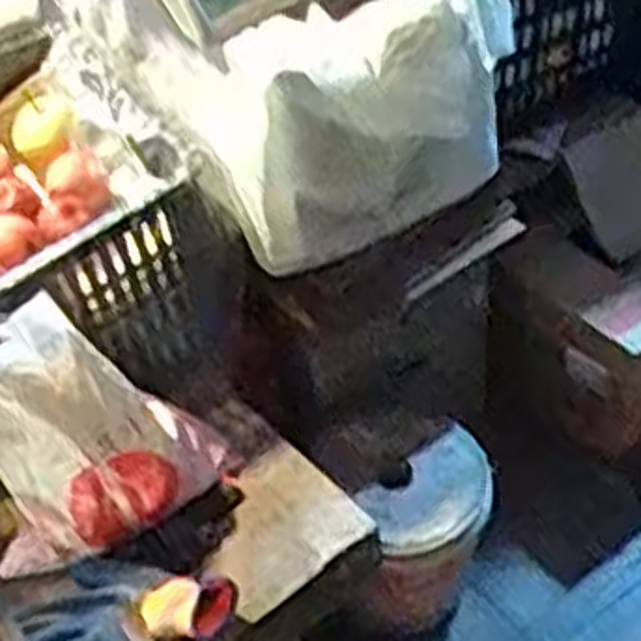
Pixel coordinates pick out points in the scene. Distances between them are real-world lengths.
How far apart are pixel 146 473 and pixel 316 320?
1.031 ft

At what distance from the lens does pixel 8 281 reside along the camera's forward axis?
135.4 centimetres

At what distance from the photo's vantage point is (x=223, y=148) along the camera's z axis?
1392mm

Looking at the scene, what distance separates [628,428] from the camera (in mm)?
1786

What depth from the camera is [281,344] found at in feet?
5.132

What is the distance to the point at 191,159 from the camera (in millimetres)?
1393

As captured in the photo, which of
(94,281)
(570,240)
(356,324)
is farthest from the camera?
(570,240)

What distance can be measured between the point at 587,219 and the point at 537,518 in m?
0.449

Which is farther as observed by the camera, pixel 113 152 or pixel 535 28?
pixel 535 28

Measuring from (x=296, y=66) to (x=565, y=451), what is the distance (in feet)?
2.452

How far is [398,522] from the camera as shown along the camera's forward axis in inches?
60.23

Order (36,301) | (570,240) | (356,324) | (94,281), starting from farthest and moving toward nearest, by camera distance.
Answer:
1. (570,240)
2. (356,324)
3. (94,281)
4. (36,301)

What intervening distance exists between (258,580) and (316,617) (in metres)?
0.093

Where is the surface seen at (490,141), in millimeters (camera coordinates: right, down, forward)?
(192, -203, 1481)

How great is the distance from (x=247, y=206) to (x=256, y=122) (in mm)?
102

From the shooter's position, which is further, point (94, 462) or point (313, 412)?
point (313, 412)

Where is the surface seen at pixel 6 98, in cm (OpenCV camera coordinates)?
(-34.8, -24.7, 148.6)

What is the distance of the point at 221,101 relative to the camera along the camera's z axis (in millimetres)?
1358

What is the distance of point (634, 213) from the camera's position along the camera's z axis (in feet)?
6.324

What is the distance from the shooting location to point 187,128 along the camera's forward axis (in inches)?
55.39

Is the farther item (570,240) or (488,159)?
(570,240)

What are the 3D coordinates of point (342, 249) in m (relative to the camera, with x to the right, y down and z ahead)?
(0.026, -0.081, 1.495)

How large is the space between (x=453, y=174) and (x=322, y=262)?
179 mm
